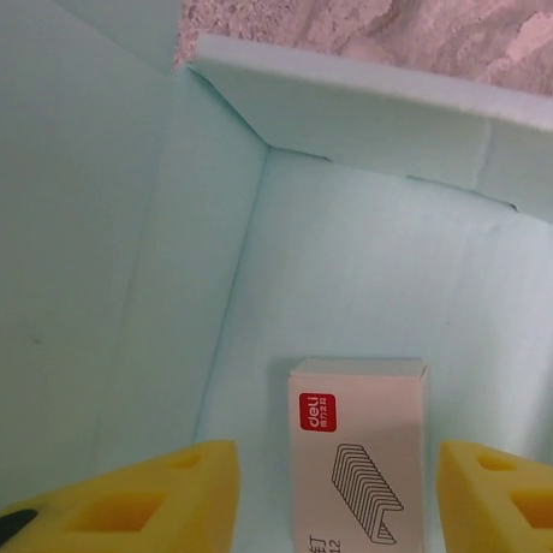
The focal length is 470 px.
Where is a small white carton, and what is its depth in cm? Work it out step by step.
Pixel: (357, 446)
Edges: (292, 468), (423, 468)
Span in pixels = 423 − 292 = 131 px
Actual span ≈ 2.8 cm
Distance = focal length × actual span / span in pixels = 470 × 2.8 / 131 = 10.0 cm
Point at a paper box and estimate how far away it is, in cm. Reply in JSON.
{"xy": [446, 277], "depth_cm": 11.3}
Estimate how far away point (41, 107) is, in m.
0.063
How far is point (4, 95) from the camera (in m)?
0.060
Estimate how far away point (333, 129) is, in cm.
9.6
